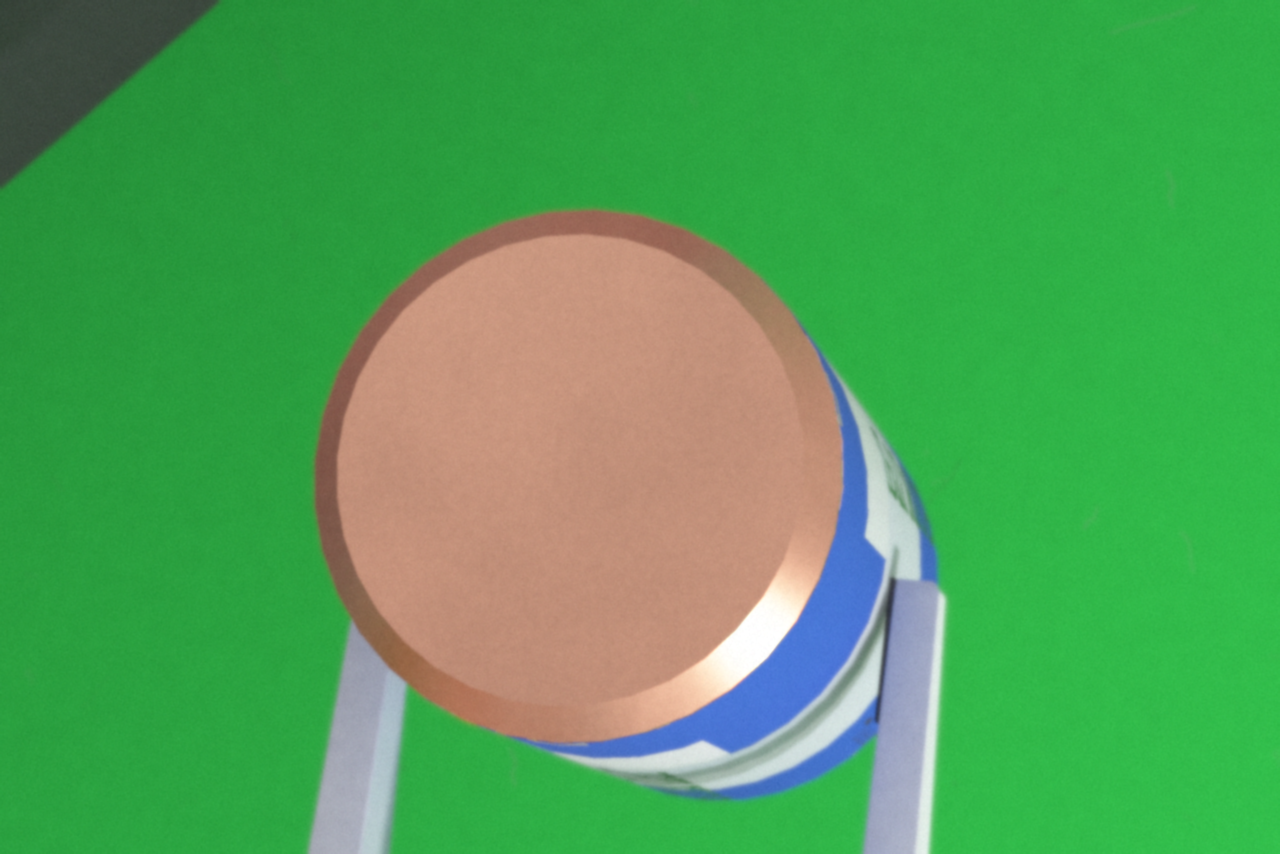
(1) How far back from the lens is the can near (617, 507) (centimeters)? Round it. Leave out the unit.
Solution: 44
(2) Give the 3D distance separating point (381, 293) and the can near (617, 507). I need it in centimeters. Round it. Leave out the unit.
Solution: 31
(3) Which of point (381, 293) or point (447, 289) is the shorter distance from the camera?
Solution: point (447, 289)
